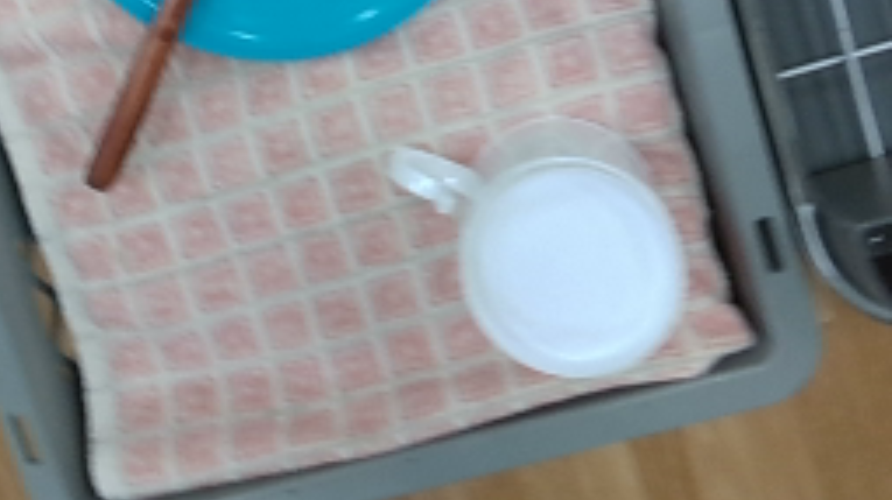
I'm curious how wide the white mug @ (571, 250) is.
around 6.5 centimetres
Checking: how far is the white mug @ (571, 250) from my camera right now?
around 33.0 centimetres
